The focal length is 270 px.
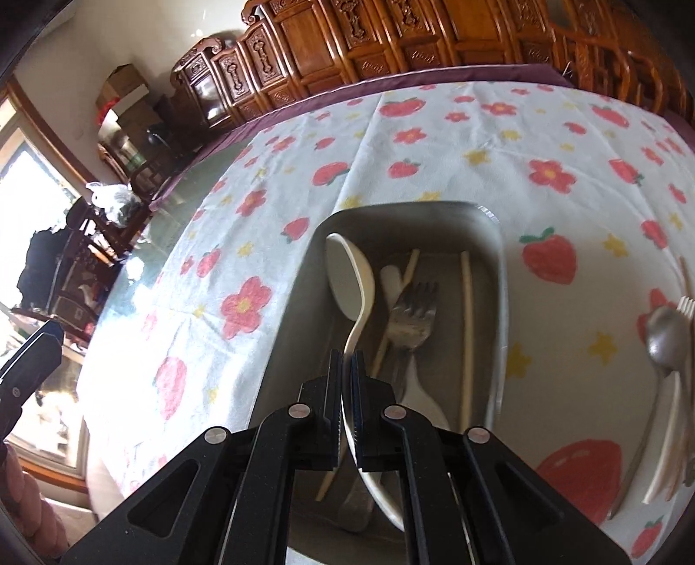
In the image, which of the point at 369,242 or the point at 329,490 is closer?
the point at 329,490

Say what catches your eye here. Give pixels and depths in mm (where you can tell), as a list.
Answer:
- grey metal tray [500, 261]: 126 mm
- metal spoon [663, 337]
- white ceramic spoon [350, 278]
- metal fork [411, 317]: 161 mm

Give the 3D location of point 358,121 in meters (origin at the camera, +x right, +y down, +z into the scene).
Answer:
(0.020, -0.285, 0.380)

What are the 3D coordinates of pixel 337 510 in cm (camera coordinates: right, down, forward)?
(-0.5, 14.0, 13.1)

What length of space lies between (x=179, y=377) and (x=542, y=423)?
33.3cm

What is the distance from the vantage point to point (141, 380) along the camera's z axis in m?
0.278

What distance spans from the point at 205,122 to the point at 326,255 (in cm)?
173.8

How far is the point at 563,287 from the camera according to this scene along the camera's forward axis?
145 millimetres

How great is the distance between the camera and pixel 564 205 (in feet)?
0.560

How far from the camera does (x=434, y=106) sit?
0.329m

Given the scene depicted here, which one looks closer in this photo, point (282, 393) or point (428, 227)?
point (282, 393)

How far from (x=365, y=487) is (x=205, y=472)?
122mm

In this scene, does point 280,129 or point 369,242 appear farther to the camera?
point 280,129

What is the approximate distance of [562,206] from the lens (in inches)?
6.74

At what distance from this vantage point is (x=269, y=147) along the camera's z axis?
469 mm

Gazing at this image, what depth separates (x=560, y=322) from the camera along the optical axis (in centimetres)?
13.6

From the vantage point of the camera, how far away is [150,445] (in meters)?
0.217

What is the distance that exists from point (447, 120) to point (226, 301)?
36.8 centimetres
